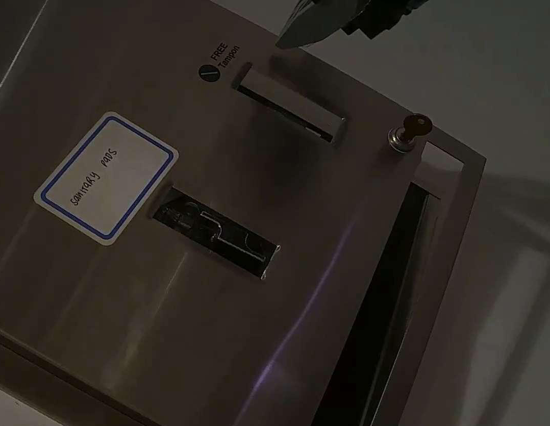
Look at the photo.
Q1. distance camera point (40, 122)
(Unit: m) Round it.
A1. Somewhere near 0.33 metres.

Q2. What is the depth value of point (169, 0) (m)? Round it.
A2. The camera is 0.41 metres from point (169, 0).

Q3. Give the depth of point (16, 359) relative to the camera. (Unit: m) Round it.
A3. Estimated at 0.26 metres.

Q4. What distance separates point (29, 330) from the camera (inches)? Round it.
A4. Looks like 10 inches.

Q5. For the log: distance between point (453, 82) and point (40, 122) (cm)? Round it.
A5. About 51 centimetres apart.

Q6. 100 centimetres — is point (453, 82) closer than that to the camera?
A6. yep

